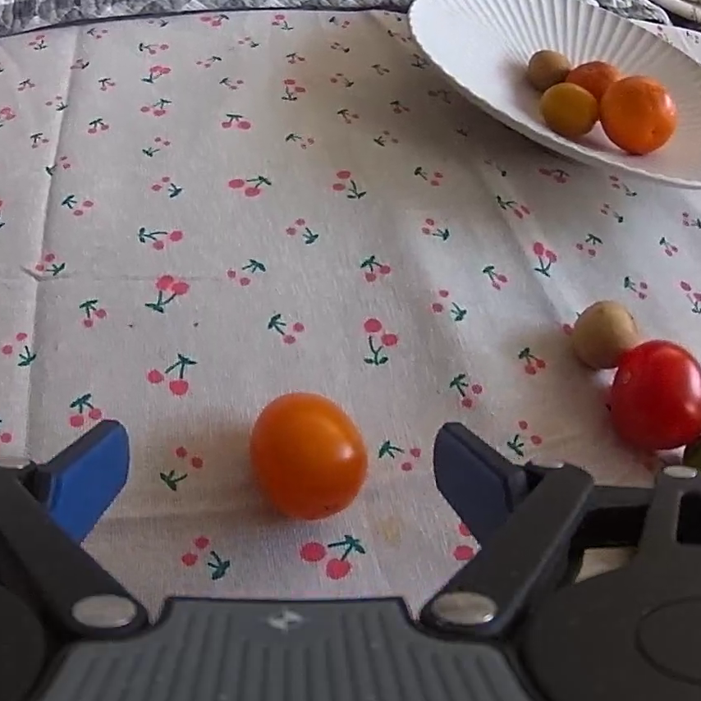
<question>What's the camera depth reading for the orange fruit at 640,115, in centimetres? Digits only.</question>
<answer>26.0</answer>
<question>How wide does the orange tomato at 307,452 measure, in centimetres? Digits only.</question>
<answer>3.0</answer>
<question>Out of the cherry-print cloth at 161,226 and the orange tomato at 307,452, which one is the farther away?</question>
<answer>cherry-print cloth</answer>
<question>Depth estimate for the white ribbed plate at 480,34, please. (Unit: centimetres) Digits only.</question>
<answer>32.9</answer>
